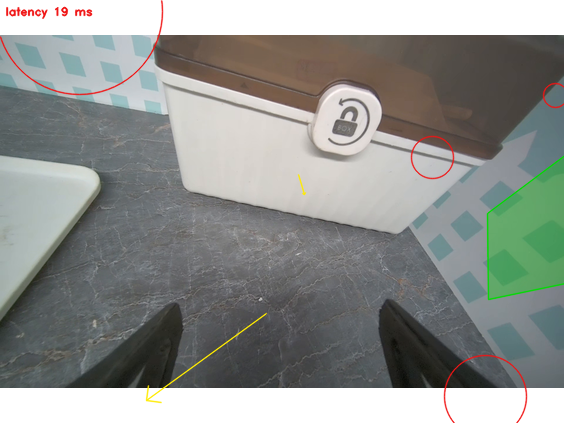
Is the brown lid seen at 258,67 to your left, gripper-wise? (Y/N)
Y.
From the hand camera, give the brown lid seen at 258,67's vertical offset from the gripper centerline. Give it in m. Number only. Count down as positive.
-0.110
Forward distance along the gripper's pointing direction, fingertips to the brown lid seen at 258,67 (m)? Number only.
0.127
